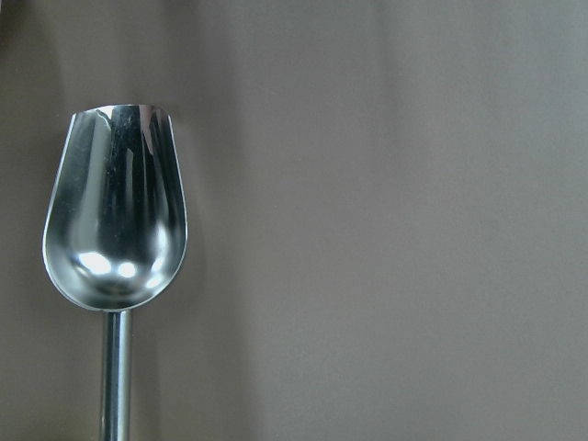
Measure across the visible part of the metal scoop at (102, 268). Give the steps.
True size ≈ 8.9 cm
Edges: (42, 255), (170, 283)
Size in pixels = √((170 − 42)² + (283 − 255)²) = 131 px
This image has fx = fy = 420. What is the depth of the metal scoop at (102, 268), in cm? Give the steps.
Distance = focal length × true size / size in pixels = 420 × 8.9 / 131 = 28.5 cm
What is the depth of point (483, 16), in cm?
30.9
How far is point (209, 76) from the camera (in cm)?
31.5
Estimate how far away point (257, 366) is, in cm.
33.1
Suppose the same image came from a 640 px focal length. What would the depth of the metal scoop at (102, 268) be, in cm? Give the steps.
Distance = focal length × true size / size in pixels = 640 × 8.9 / 131 = 43.5 cm
